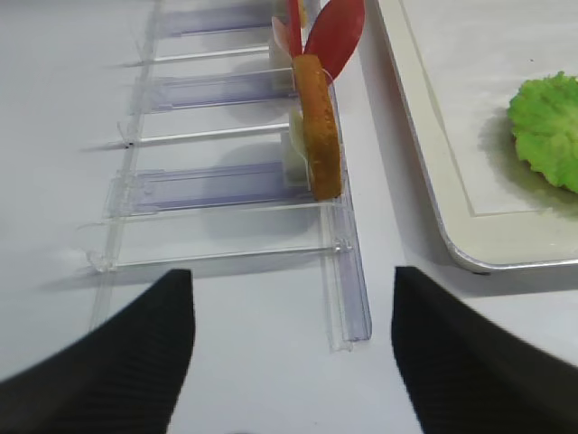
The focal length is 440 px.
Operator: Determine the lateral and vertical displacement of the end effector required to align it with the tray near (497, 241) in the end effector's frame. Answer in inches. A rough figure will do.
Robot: right by 6 in, down by 3 in
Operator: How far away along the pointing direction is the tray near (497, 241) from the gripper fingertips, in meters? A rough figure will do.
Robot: approximately 0.17 m
